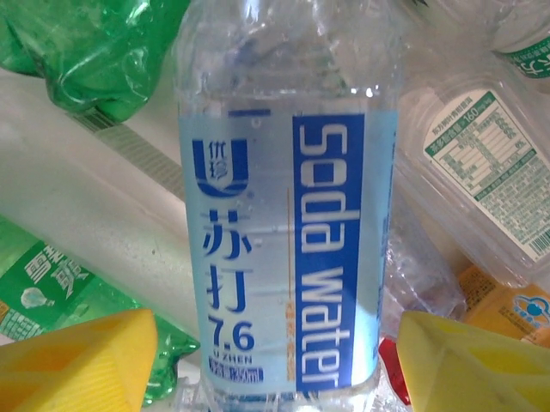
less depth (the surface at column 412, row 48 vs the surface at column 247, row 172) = the surface at column 247, row 172
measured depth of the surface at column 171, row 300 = 15.6 centimetres
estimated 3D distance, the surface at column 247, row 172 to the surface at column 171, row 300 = 10.4 centimetres
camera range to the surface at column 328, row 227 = 8.1 centimetres
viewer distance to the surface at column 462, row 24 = 12.1 centimetres
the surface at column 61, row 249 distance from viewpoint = 14.8 centimetres
